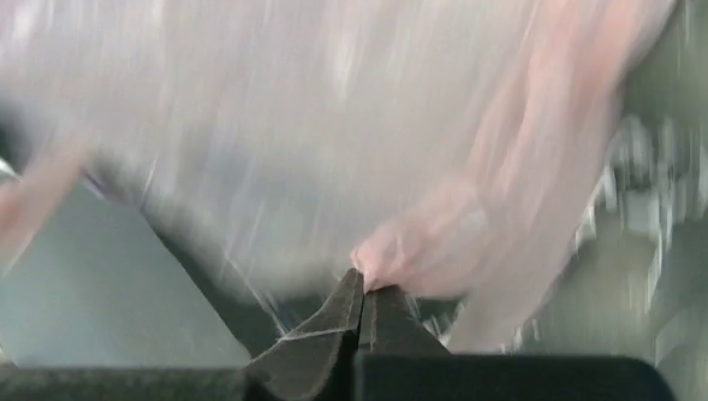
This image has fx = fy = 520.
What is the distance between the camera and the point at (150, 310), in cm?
Approximately 53.0 cm.

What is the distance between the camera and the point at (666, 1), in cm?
Approximately 25.7 cm.

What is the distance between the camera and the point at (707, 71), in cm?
Approximately 25.1 cm.

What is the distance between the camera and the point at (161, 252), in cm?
Approximately 51.0 cm.

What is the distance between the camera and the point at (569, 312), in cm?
Approximately 30.1 cm.

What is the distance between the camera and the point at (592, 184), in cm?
Approximately 28.6 cm.

